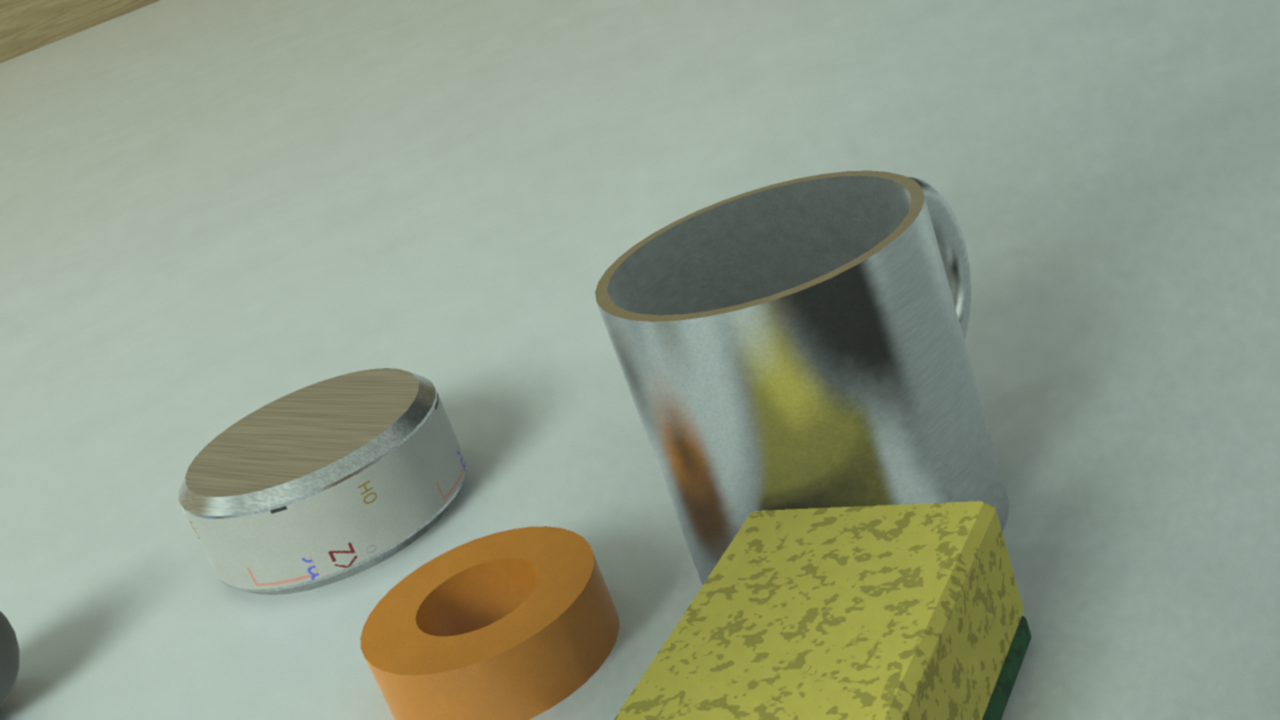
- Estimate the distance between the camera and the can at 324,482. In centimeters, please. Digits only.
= 43.6
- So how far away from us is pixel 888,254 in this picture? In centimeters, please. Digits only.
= 32.0
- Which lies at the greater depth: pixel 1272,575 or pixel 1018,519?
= pixel 1018,519
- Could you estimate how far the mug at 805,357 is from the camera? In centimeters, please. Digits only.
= 31.9
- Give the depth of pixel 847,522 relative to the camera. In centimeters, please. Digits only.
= 31.6
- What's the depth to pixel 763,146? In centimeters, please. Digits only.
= 71.6
